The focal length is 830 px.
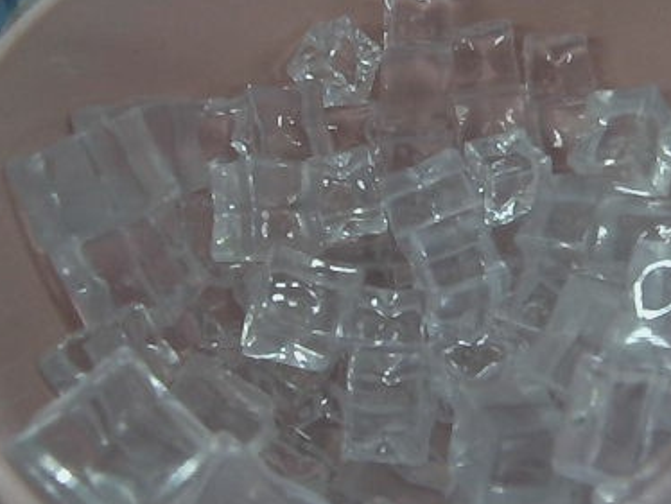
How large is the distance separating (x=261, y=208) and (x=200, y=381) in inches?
2.08

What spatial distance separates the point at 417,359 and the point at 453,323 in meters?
0.01

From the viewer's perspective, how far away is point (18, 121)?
0.18m

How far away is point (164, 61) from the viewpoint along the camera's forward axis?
0.690 ft

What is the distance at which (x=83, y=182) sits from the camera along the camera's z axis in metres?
0.18

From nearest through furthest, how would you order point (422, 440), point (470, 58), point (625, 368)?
point (625, 368), point (422, 440), point (470, 58)

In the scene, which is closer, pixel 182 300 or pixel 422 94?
pixel 182 300

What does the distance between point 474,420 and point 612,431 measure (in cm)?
3.3

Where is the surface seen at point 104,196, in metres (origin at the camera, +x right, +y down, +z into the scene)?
(-0.049, -0.012, 0.187)

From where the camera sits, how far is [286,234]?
20.6 cm

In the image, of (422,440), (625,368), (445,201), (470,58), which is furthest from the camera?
(470,58)

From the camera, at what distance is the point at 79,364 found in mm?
164

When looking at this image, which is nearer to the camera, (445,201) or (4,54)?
(4,54)

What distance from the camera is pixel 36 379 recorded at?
0.16m

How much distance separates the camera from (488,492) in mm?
169

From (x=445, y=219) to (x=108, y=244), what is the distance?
0.08 m

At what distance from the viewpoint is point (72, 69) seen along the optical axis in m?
0.19

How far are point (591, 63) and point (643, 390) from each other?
0.358ft

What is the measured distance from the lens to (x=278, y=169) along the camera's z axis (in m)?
0.21

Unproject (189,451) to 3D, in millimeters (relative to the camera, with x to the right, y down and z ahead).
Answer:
(-23, 32, 140)

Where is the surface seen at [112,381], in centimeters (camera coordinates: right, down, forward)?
(-3.6, 2.1, 14.5)

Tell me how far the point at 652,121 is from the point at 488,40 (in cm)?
5.1

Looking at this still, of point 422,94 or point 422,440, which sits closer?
point 422,440
